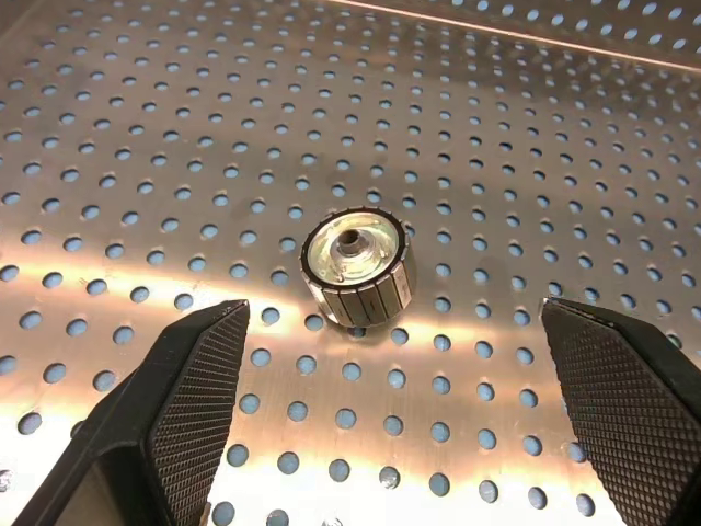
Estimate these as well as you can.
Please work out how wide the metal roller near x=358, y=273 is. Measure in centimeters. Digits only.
3.8
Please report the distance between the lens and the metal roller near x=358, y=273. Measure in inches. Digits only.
5.8
